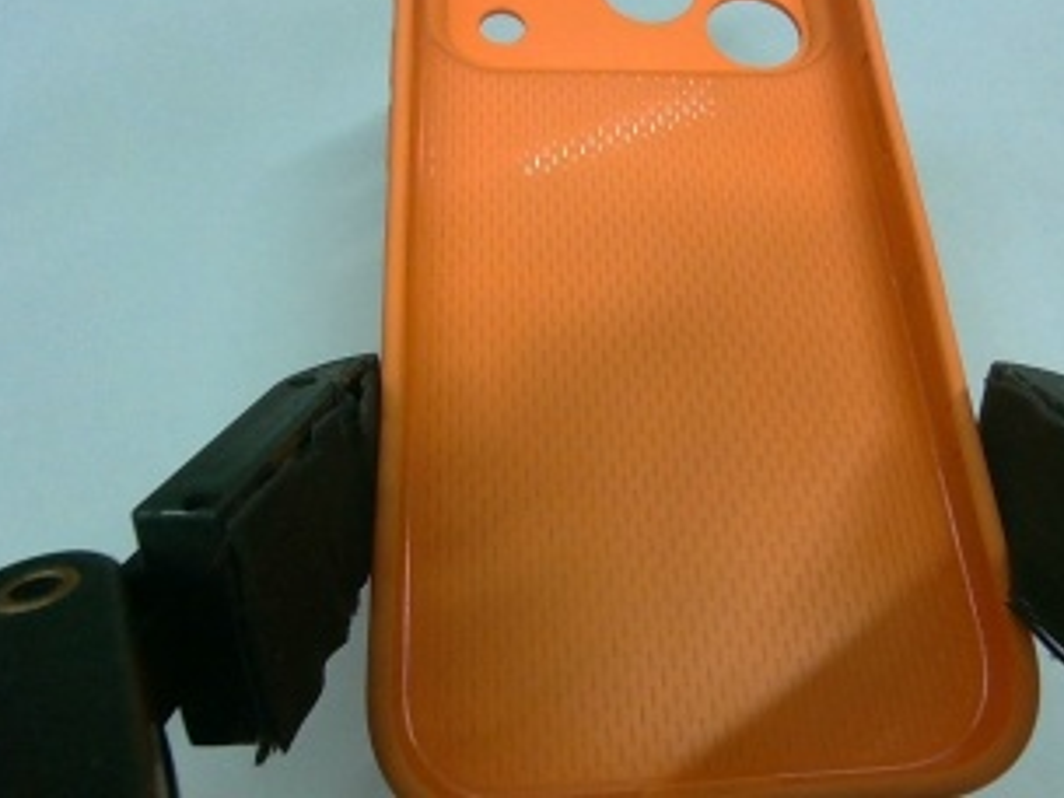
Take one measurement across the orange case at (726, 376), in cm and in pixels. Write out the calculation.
Real span ≈ 6.9 cm
Edge pixels: (386, 376), (960, 376)
Apparent span = 960 - 386 = 574 px
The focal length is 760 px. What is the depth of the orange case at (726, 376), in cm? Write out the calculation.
Depth = focal length · real span / apparent span = 760 · 6.9 / 574 = 9.1 cm
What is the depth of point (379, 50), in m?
0.211
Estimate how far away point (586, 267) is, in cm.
10.2
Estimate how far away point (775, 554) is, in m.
0.090
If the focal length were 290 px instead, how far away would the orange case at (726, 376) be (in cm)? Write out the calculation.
Depth = focal length · real span / apparent span = 290 · 6.9 / 574 = 3.5 cm
